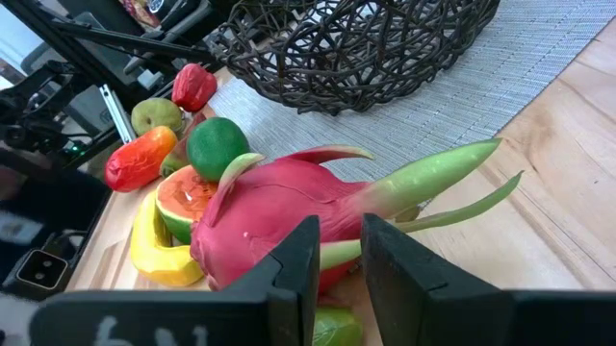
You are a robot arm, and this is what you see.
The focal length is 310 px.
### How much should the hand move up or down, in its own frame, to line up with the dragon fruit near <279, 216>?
0.9 in down

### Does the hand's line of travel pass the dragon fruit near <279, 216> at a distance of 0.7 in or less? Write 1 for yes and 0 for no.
0

